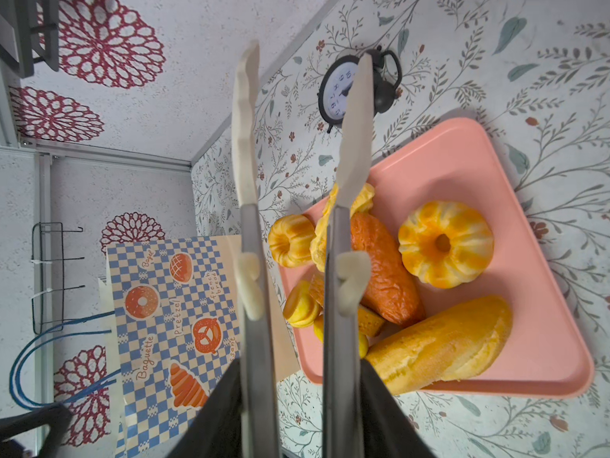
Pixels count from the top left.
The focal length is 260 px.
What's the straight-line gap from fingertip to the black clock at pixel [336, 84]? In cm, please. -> 37.3 cm
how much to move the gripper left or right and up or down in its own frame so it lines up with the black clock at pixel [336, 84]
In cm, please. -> right: 5.5 cm and up: 9.0 cm
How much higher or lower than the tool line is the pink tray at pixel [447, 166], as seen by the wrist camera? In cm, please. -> up: 1.0 cm
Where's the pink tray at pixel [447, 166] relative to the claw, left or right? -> right
